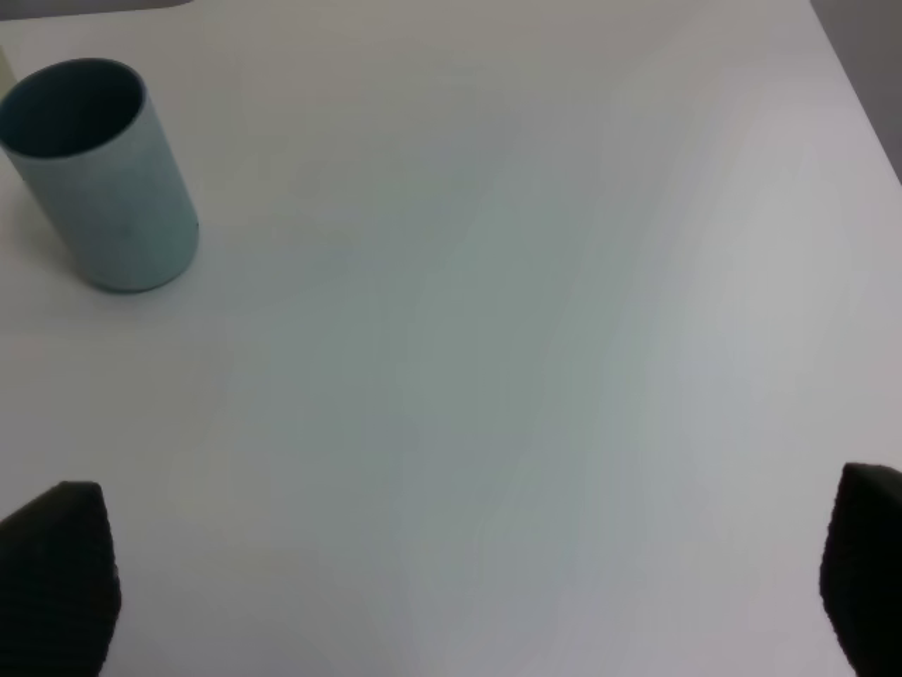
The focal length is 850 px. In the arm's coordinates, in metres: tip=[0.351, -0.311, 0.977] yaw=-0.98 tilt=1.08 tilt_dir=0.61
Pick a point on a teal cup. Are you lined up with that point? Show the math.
Teal cup: pixel (82, 137)
Where the gripper would land if lowered vertically: below the image
Gap right in the image ≈ -0.192 m
Gap up in the image ≈ 0.299 m
Image right, in the arm's axes = (cos(yaw), sin(yaw)) = (cos(-0.98), sin(-0.98)) = (0.557, -0.830)
Image up, in the arm's axes = (-sin(yaw), cos(yaw)) = (0.830, 0.557)
Move = gap right · image right + gap up · image up = -0.192 · (0.557, -0.830) + 0.299 · (0.830, 0.557) = (0.141, 0.326) m
New position = tip + move = (0.351, -0.311) + (0.141, 0.326) = (0.492, 0.015) m
Distance to move = √(0.141² + 0.326²) = 0.355 m
Lined up (within 0.02 m)? 0.355 ≥ 0.02, so no
